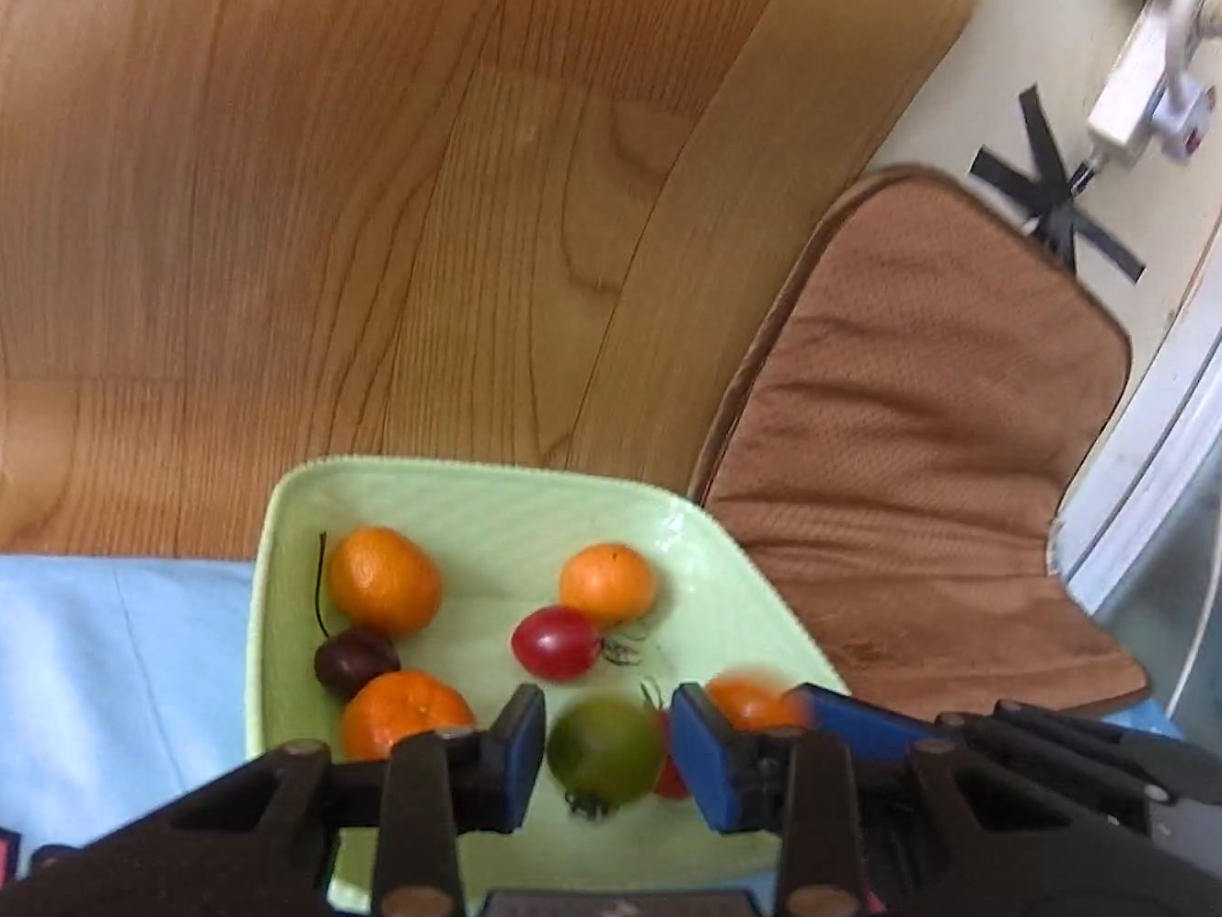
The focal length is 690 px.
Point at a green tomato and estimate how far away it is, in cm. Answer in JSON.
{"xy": [605, 751], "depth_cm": 14.2}
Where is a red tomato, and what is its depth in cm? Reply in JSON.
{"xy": [554, 641], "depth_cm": 23.1}
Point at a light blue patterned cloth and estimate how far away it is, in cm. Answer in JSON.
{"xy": [51, 645], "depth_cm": 17.0}
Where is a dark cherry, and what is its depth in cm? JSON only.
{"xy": [354, 661], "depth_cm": 19.6}
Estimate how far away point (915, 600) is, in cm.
37.1
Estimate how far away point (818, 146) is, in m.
0.249
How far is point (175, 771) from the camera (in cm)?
16.2
